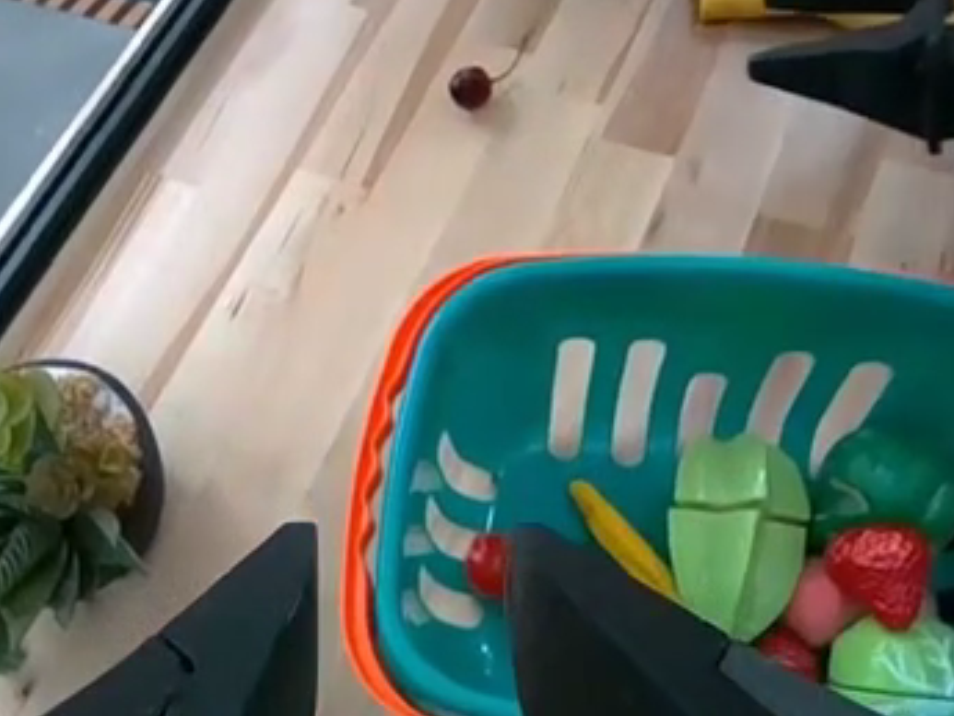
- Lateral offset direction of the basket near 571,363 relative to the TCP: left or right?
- Right
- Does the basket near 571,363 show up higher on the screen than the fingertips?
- Yes
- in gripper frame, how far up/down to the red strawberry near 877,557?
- Down by 9.3 cm
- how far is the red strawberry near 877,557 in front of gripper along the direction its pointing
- 17.1 cm
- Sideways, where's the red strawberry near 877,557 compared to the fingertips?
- Right by 16.9 cm
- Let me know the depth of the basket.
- 36.3 cm
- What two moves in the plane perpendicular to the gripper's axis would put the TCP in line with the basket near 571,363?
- Right by 8.0 cm, then down by 4.9 cm
